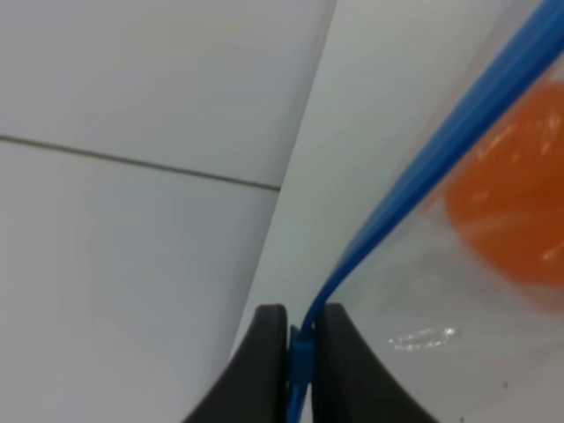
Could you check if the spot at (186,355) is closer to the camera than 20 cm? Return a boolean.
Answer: False
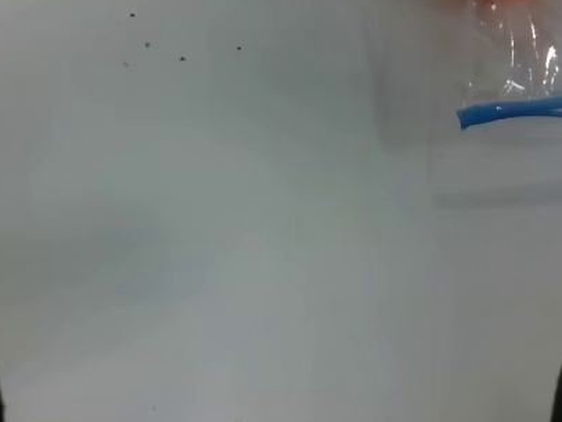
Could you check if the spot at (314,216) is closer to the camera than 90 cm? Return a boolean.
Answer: True
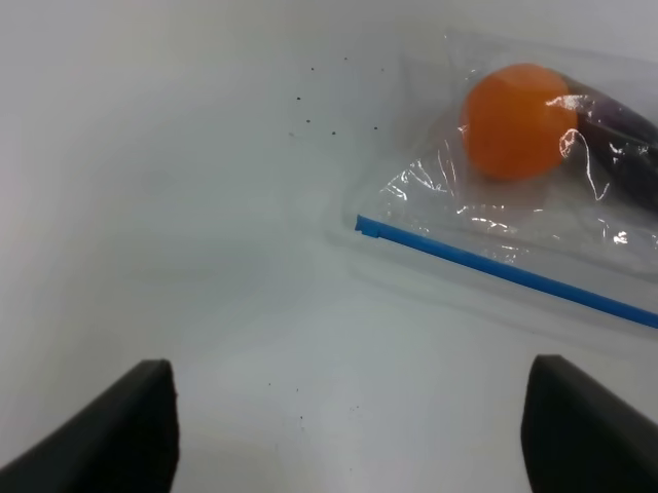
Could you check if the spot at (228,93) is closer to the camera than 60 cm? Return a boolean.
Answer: True
